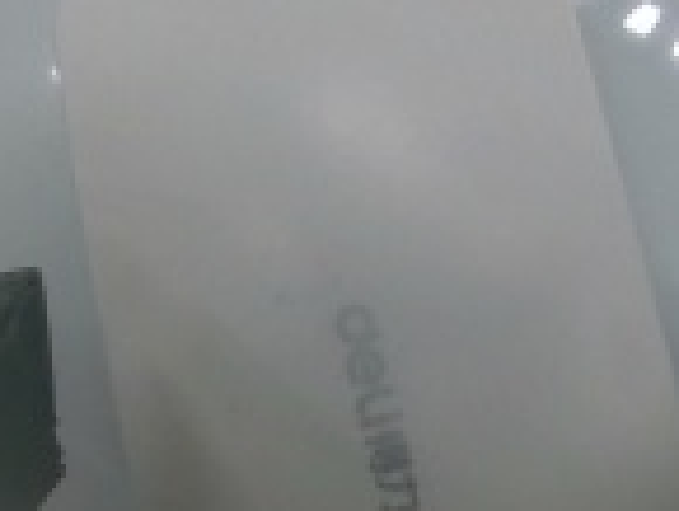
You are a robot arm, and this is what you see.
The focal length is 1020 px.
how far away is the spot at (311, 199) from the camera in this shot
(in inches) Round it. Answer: About 5 inches.
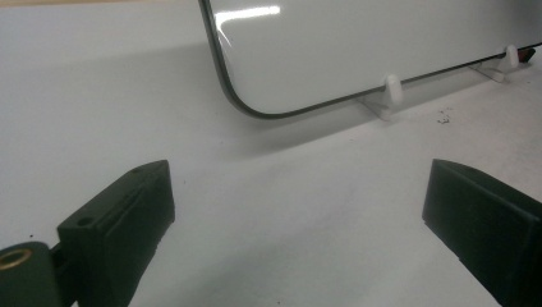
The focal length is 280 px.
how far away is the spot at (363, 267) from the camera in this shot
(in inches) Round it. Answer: About 6 inches.
